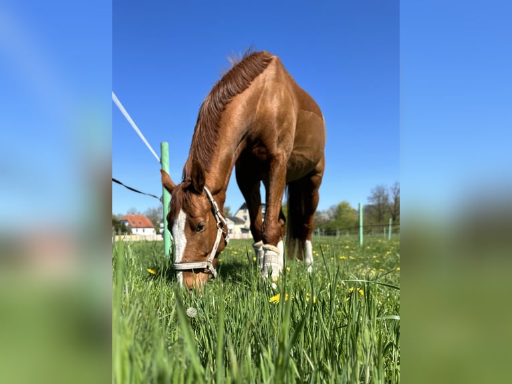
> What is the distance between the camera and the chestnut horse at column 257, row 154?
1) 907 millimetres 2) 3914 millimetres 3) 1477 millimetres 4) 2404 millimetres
4
